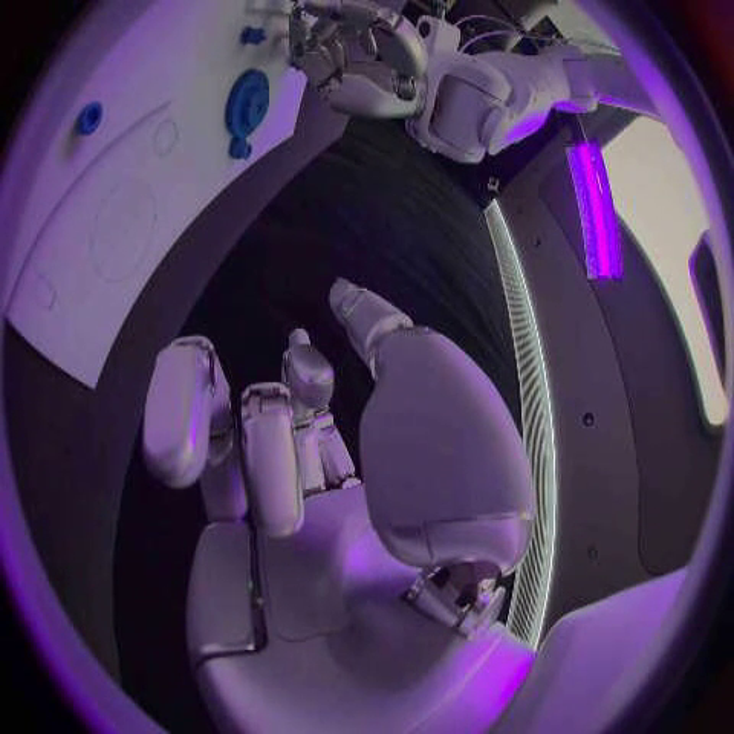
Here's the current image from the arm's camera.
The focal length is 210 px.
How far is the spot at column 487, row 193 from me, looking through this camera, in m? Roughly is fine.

The camera is 2.06 m from the spot at column 487, row 193.

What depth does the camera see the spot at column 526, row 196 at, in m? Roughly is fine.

1.57 m, roughly.

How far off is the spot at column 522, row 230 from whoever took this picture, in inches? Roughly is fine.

Maybe 64 in.

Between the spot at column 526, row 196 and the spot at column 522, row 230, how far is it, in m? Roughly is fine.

Roughly 0.39 m in a straight line.

